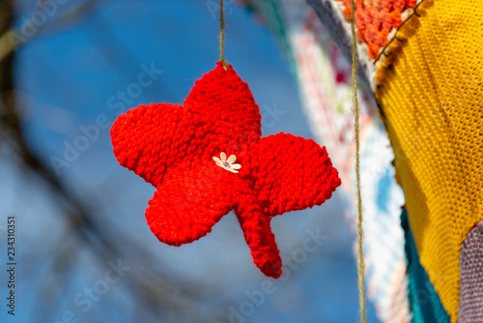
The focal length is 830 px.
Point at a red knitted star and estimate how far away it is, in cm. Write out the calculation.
Pixel: (215, 175)
Opposite edges: (113, 125), (320, 204)
Span in the image = √((320 - 113)² + (204 - 125)²) = 222 px
Real span ≈ 14.0 cm
Distance from the camera = focal length × real span / span in the image = 830 × 14.0 / 222 = 52.3 cm
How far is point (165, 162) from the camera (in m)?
0.52
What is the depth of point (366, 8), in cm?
62.1
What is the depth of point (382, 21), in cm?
61.0
